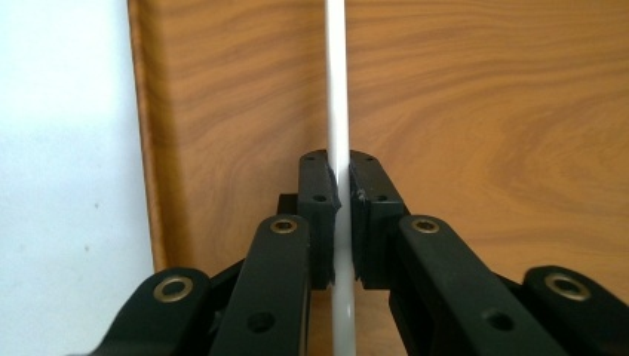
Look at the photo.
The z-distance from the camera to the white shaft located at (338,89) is 10.0 cm.
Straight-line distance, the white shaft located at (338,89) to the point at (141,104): 6.1 cm.
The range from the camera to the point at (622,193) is 14.0 cm.
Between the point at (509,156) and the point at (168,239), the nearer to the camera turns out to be the point at (168,239).
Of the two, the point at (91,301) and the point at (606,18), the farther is the point at (606,18).
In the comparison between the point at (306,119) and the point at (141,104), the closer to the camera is the point at (141,104).
